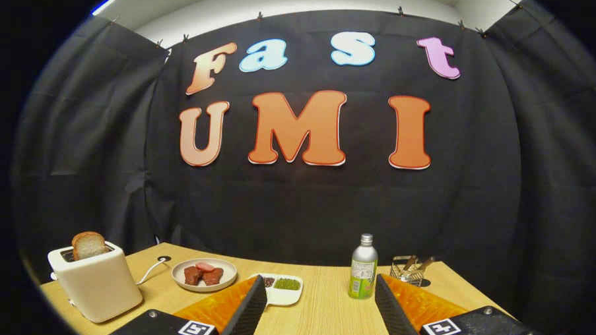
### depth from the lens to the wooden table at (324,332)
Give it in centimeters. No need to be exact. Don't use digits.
twenty-eight centimetres

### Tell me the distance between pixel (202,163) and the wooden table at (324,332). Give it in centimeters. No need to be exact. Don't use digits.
eighty-eight centimetres

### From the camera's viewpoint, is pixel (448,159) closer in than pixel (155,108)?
yes

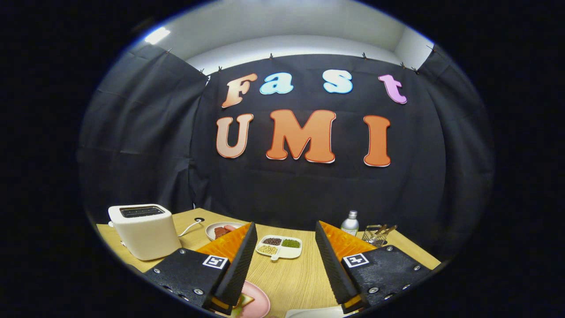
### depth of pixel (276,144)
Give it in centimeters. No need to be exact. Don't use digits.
seventy-nine centimetres

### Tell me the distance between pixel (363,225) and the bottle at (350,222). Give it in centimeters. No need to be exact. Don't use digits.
thirty-seven centimetres

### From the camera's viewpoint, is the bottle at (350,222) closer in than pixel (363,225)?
yes

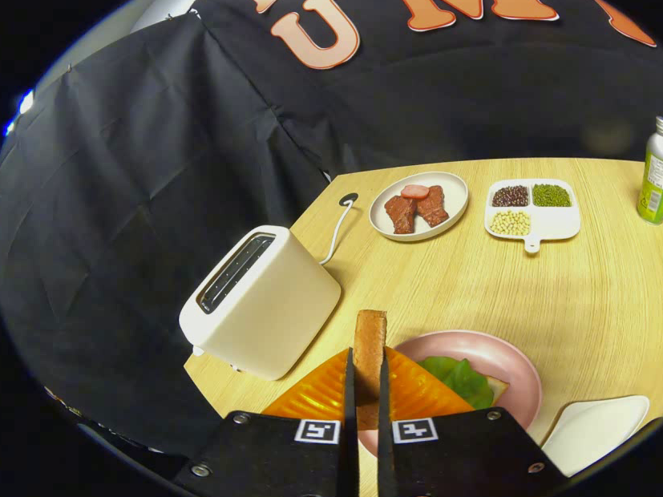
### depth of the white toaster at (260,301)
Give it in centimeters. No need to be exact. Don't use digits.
thirty-one centimetres

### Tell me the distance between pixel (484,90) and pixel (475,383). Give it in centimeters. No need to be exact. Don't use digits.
sixty-five centimetres

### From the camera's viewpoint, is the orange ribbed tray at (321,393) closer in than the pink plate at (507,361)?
yes

